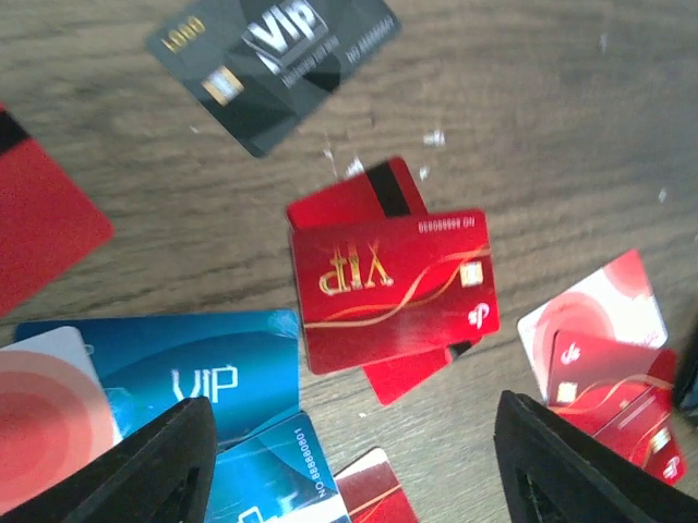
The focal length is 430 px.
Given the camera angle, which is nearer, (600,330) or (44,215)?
(44,215)

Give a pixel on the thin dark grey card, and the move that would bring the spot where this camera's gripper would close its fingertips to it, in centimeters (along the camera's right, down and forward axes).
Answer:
[273,59], offset (-3.0, -11.0, 5.9)

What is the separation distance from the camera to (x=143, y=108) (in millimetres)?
139

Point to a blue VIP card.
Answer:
(184, 376)

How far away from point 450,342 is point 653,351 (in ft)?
0.41

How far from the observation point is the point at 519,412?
82 millimetres

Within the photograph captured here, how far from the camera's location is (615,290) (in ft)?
0.70

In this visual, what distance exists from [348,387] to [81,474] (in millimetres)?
108

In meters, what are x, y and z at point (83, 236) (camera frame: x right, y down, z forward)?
(-0.084, -0.009, 0.131)

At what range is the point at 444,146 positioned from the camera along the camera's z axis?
0.588 feet

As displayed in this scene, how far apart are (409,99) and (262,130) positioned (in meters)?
0.06

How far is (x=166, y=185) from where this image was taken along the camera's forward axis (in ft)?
0.46

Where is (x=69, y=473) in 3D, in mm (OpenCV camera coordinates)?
(-86, 63, 127)

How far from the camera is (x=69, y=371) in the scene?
12.8 centimetres

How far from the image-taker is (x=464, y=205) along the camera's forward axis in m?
0.18

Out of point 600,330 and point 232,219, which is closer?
point 232,219

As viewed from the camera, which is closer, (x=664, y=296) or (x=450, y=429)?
(x=450, y=429)

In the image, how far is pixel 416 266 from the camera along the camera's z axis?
0.562 feet

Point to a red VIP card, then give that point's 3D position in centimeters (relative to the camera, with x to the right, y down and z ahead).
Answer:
(393, 286), at (1.5, 0.8, 16.7)

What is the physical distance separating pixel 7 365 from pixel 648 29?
32.0cm
